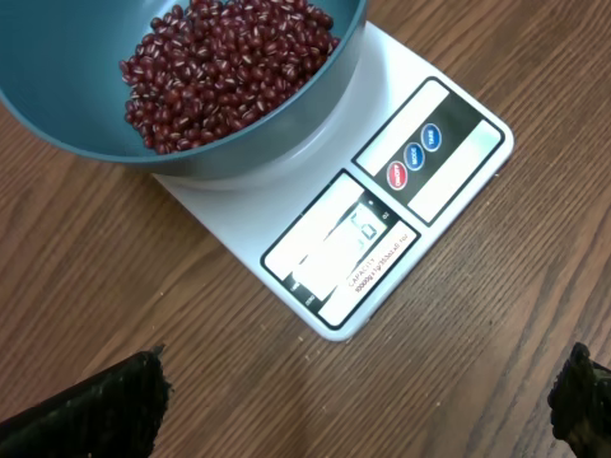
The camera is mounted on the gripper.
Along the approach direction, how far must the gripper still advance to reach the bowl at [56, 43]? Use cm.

The bowl at [56, 43]: 14.6 centimetres.

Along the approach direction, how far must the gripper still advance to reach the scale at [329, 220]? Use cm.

The scale at [329, 220]: 13.0 centimetres.

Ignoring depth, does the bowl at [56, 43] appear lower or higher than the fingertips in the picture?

The bowl at [56, 43] is higher in the picture.

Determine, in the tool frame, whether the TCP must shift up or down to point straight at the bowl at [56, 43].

Shift up.

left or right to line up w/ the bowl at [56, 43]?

Left, no doubt.

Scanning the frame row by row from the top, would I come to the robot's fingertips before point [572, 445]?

Yes.

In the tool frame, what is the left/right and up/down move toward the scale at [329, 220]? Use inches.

It's 0.8 inches left and 0.8 inches down.

